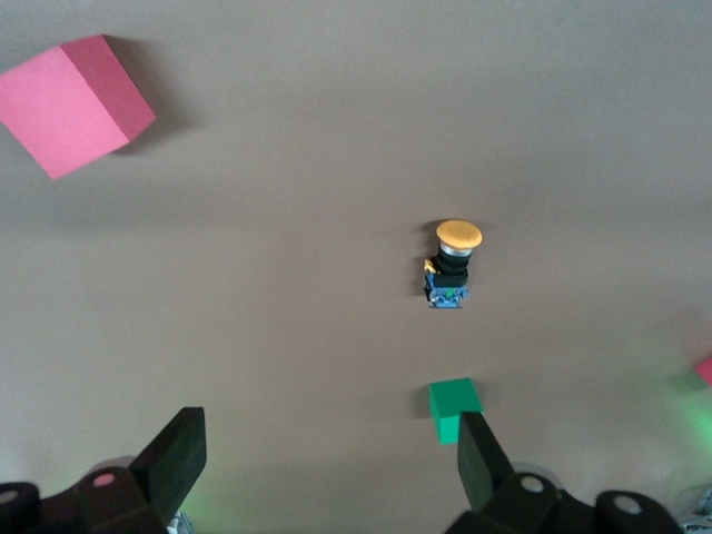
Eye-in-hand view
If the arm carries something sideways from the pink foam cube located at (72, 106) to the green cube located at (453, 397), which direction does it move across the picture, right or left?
right
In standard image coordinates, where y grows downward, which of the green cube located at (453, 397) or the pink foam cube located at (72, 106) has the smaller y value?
the pink foam cube
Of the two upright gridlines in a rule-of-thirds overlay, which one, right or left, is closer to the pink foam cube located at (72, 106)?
left
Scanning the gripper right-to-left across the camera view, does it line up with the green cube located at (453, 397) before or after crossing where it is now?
before
